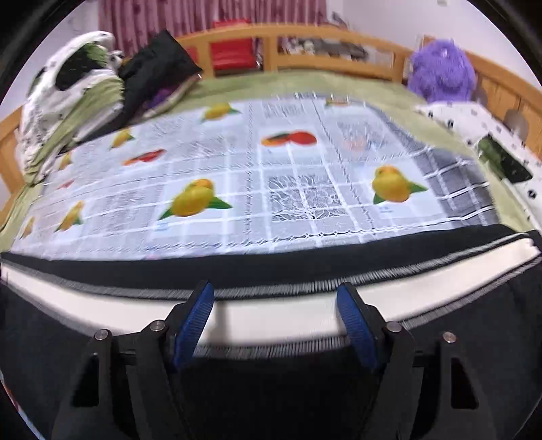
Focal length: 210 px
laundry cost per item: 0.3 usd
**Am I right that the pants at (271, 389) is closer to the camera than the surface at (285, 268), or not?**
Yes

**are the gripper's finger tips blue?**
yes, the tips of both fingers are blue.

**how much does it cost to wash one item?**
it costs 0.3 usd per item.

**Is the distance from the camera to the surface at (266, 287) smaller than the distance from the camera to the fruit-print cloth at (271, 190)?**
Yes

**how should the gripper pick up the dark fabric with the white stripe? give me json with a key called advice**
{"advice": "pinch a loose fold or edge of the fabric, close gently, and lift slowly so it doesn't snag or drag the bedding"}

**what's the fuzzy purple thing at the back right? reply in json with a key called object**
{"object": "looks like a fuzzy purple plush or cushion"}

